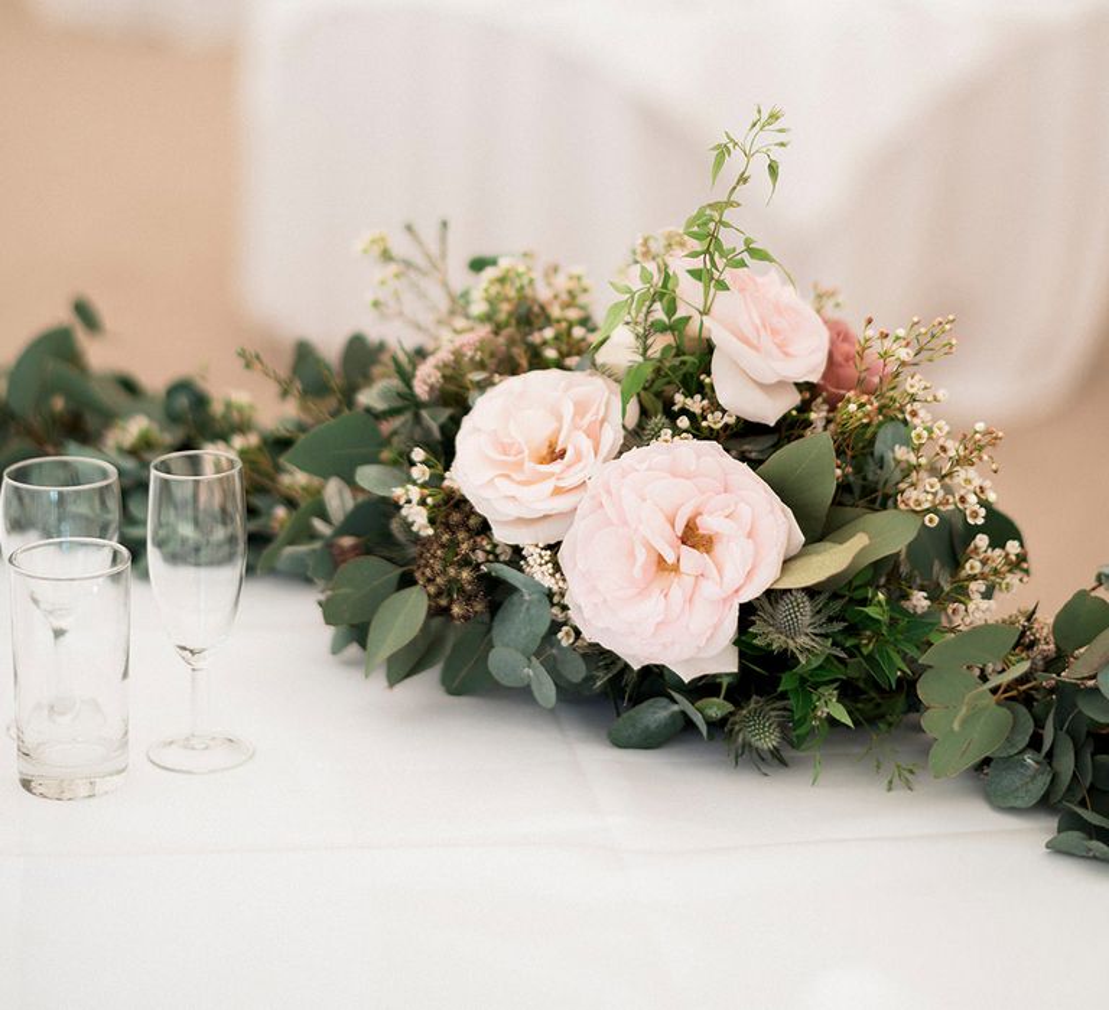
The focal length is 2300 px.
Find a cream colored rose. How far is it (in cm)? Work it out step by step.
Position in the image: (536, 450)
Edges: (487, 518), (592, 372)
Size in the image = sqrt((592 - 487)^2 + (518 - 372)^2) = 180 px
Actual size: about 9.9 cm
Distance = focal length * actual size / size in the image = 2300 * 9.9 / 180 = 126.5 cm
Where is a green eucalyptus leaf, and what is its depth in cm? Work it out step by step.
Position in the image: (805, 481)
Edges: (799, 439), (812, 540)
Size in the image = sqrt((812 - 799)^2 + (540 - 439)^2) = 102 px
Actual size: about 5.5 cm
Distance = focal length * actual size / size in the image = 2300 * 5.5 / 102 = 124.0 cm
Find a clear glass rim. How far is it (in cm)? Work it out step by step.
Position in the image: (71, 540)
Edges: (7, 560), (130, 557)
Size in the image = sqrt((130 - 7)^2 + (560 - 557)^2) = 123 px
Actual size: about 6.5 cm
Distance = focal length * actual size / size in the image = 2300 * 6.5 / 123 = 121.5 cm
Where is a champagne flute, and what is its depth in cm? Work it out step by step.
Position in the image: (198, 586)
Edges: (195, 450), (201, 774)
Size in the image = sqrt((201 - 195)^2 + (774 - 450)^2) = 324 px
Actual size: about 17.3 cm
Distance = focal length * actual size / size in the image = 2300 * 17.3 / 324 = 122.8 cm
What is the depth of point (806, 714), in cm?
125.9
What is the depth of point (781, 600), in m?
1.24
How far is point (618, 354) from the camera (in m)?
1.31
